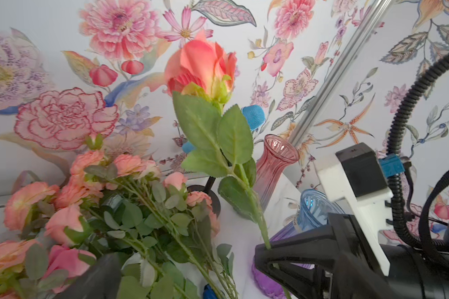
Input: Would the gripper still be short of the pink vase at x=279, y=156 after advancing 20 cm in the direction it points? Yes or no?
Output: Yes
Input: how far sideways is the pink vase at x=279, y=156 from the tool tip
[centimetres] No need to be exact.
Output: Right: 12 cm
